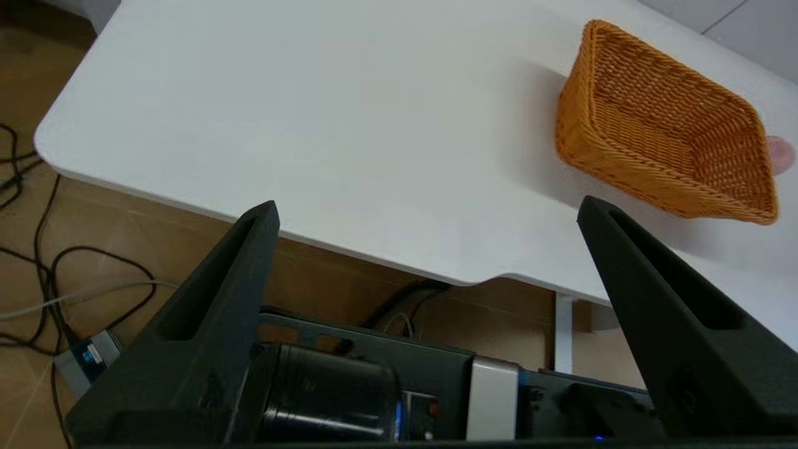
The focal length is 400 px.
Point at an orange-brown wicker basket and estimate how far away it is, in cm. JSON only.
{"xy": [664, 124], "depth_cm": 57.1}
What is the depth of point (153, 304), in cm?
100.0
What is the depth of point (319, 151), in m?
0.392
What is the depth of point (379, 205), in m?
0.398
